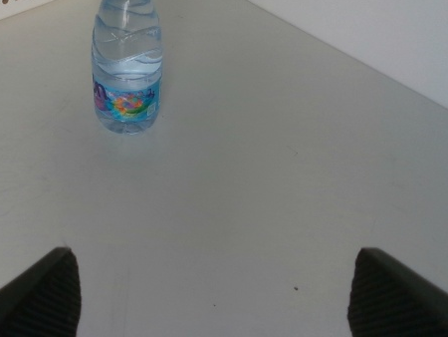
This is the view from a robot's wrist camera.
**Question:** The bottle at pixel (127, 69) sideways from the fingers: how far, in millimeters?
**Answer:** 67 millimeters to the left to line up with the bottle at pixel (127, 69).

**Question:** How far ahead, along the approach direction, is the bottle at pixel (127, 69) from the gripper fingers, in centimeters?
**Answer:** Close to 30 centimeters.

